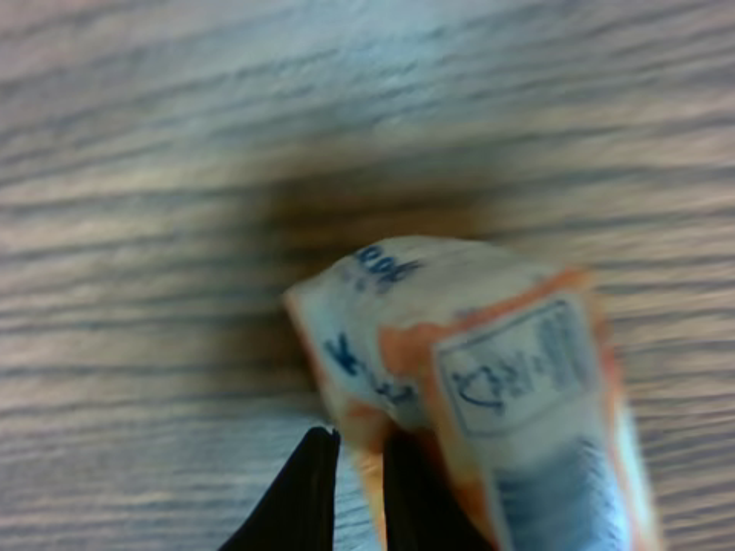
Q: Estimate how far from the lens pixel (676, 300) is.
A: 10.2 centimetres
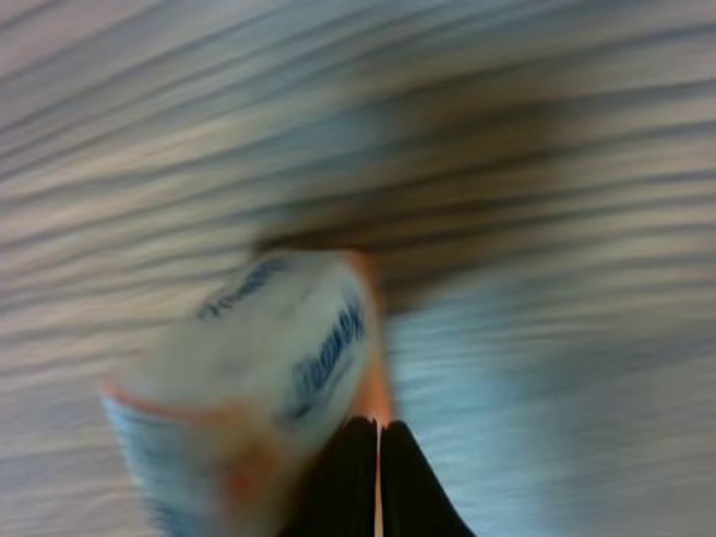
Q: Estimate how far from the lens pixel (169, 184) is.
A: 11.0 centimetres
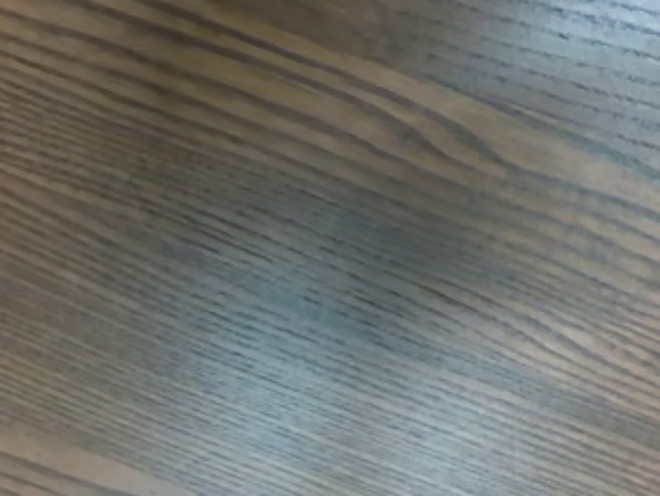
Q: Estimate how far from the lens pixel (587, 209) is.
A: 18.9 centimetres
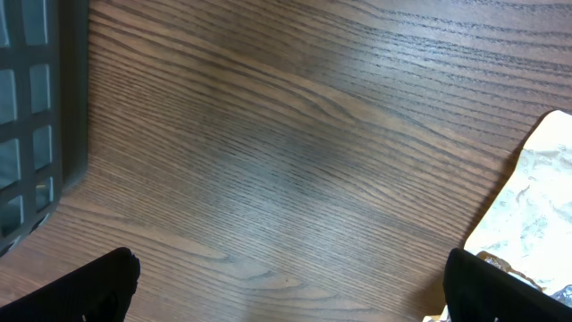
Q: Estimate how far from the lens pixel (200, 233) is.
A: 23.9 centimetres
